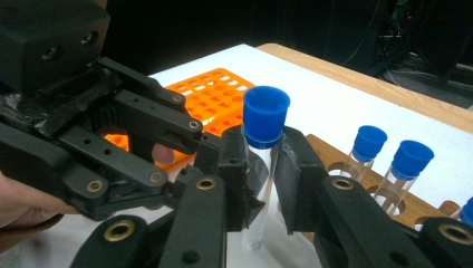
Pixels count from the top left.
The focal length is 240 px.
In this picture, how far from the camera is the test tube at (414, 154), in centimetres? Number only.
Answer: 12.9
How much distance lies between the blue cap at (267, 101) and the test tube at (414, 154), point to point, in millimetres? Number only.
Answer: 105
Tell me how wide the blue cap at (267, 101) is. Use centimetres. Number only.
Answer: 1.2
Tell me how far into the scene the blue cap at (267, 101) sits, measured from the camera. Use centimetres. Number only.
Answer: 7.3
